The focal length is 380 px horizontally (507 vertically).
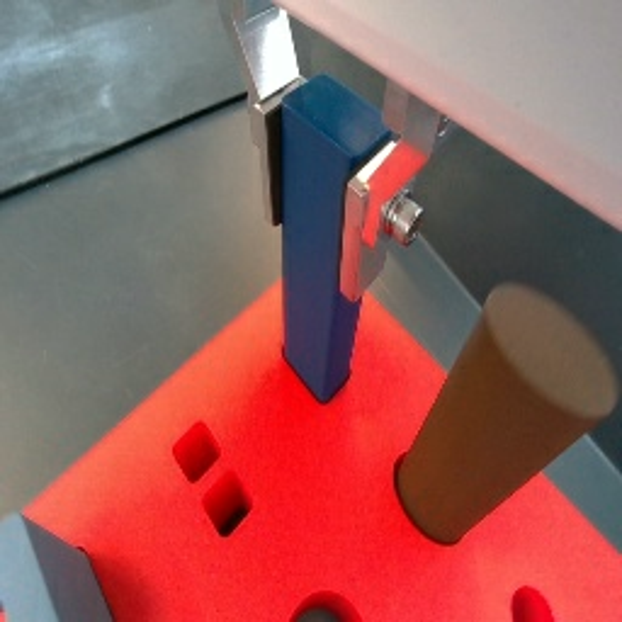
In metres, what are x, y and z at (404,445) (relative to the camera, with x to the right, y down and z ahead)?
(0.050, 0.050, 0.188)

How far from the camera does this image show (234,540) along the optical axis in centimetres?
16.6

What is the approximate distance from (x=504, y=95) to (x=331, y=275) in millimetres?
89

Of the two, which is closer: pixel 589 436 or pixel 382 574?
pixel 382 574

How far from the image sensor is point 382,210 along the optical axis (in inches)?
4.53

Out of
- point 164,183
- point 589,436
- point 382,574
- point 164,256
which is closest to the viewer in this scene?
point 382,574

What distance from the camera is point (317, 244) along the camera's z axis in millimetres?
147

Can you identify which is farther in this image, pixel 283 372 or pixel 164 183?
pixel 164 183

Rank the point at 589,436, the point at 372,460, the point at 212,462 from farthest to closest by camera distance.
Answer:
the point at 589,436, the point at 212,462, the point at 372,460

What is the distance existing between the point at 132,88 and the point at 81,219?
11.1 cm

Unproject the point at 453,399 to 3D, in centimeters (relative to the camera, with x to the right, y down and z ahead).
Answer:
(4.7, 2.1, 11.8)

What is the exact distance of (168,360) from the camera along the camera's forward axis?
26.2 centimetres

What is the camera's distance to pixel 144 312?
0.917 ft

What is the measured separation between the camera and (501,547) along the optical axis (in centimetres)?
16.8

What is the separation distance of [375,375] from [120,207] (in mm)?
251

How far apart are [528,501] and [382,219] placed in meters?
0.135

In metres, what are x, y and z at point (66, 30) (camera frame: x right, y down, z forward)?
(-0.212, -0.189, 0.336)

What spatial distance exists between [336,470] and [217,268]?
16.7cm

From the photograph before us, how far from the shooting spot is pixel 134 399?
248mm

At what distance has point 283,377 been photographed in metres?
0.203

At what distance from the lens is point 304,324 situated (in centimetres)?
18.0

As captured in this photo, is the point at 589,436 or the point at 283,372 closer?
the point at 283,372

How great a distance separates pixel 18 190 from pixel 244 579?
0.329m
